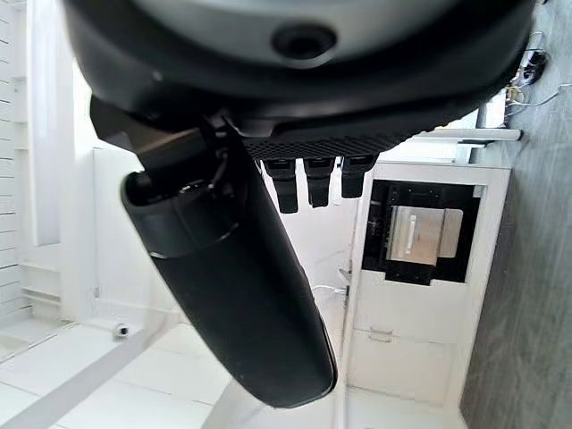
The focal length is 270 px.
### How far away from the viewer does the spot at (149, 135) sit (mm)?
58 mm from the camera.

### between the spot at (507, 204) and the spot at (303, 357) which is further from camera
The spot at (507, 204) is the more distant one.

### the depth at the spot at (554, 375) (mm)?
The spot at (554, 375) sits about 1067 mm away.

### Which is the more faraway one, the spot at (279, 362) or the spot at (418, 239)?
The more distant is the spot at (418, 239).

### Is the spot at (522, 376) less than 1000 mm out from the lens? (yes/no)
no

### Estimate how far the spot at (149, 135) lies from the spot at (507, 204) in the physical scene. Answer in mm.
It's about 1942 mm.

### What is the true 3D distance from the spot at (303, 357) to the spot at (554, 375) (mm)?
I'd say 1576 mm.

